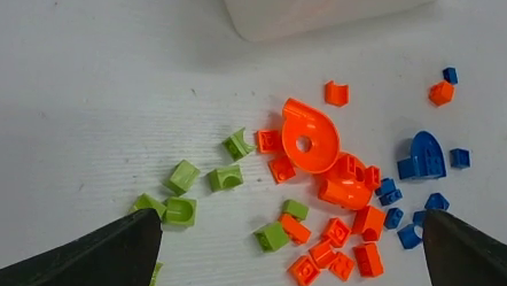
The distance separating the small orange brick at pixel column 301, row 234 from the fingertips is 164 mm.
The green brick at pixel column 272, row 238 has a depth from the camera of 290 mm.
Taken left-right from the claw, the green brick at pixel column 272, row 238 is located 21 mm left.
